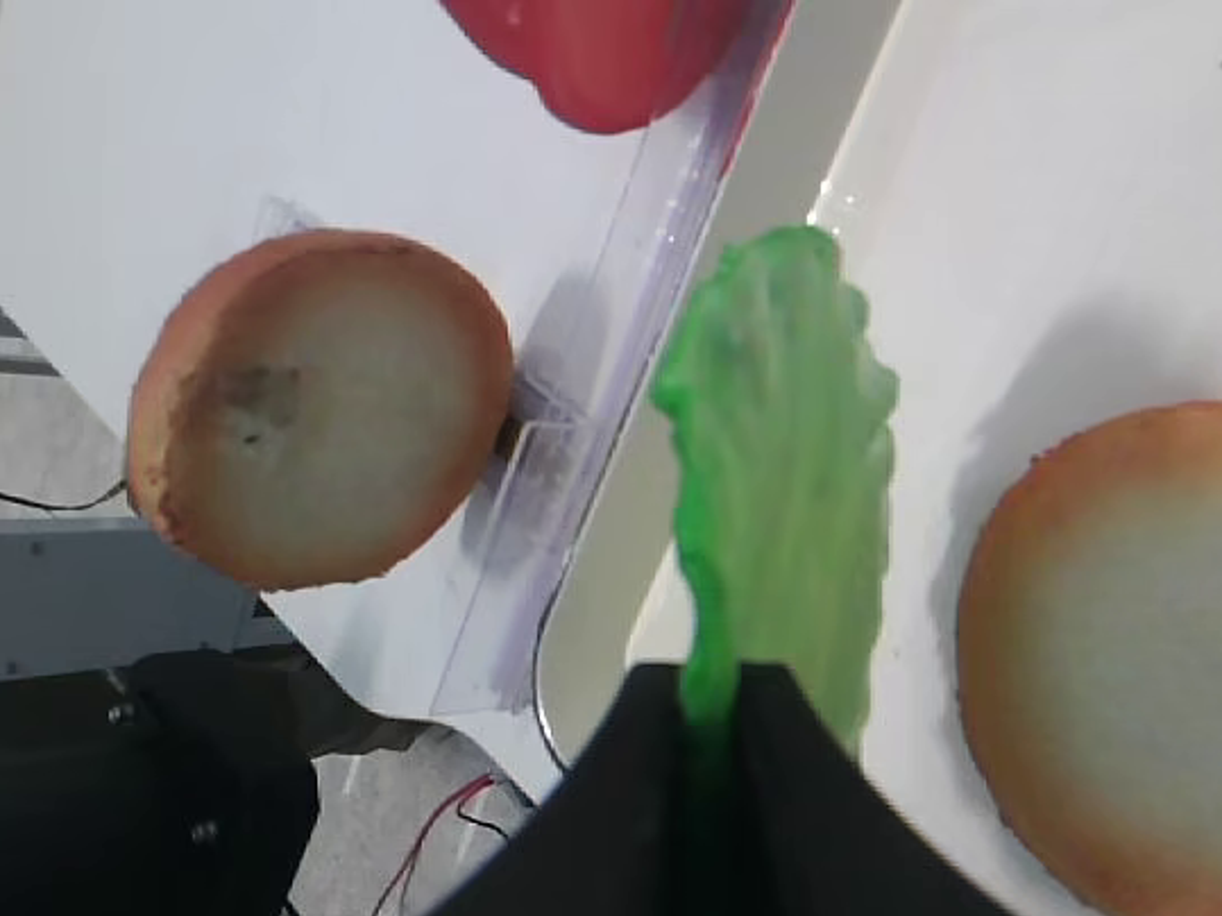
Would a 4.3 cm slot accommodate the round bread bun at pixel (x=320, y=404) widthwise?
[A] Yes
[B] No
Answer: B
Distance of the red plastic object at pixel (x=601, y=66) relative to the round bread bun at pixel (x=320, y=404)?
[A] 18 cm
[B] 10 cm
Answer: B
